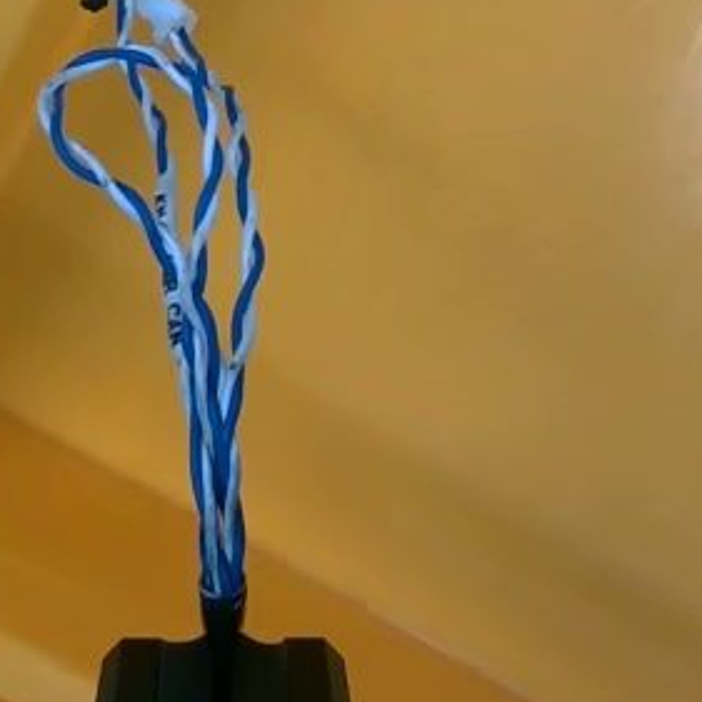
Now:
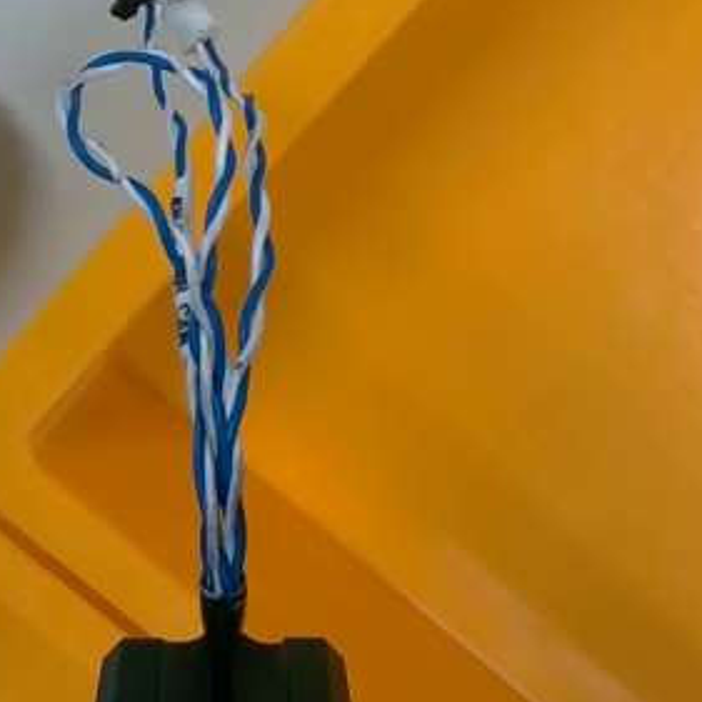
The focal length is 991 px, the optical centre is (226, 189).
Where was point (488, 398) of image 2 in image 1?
[330, 342]
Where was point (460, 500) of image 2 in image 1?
[323, 454]
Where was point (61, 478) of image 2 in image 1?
out of view
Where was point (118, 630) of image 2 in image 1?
out of view
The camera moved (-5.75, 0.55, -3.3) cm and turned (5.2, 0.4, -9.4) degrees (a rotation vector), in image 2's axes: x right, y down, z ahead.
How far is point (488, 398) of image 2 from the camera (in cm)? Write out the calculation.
Match in image 1: (330, 342)
Lens distortion: small
Corrected for the turn = (330, 342) rotated by (-5.2, -0.4, 9.4) degrees = (291, 450)
Shift in x = 291 − 488 = -197 px
Pixels from centre = 291 − 226 = 65 px
Depth = (focal length × move right − pixels from centre × move ahead) ÷ shift = (991 × (-5.75) − 65 × (-3.3)) ÷ (-197) = (-5698.25 − (-214.5)) ÷ (-197) = -5483.75 ÷ (-197) = 27.8 cm
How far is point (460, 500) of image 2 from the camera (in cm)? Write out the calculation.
Match in image 1: (323, 454)
Lens distortion: small
Corrected for the turn = (323, 454) rotated by (-5.2, -0.4, 9.4) degrees = (265, 565)
Shift in x = 265 − 460 = -195 px
Pixels from centre = 265 − 226 = 39 px
Depth = (focal length × move right − pixels from centre × move ahead) ÷ shift = (991 × (-5.75) − 39 × (-3.3)) ÷ (-195) = (-5698.25 − (-128.7)) ÷ (-195) = -5569.55 ÷ (-195) = 28.6 cm
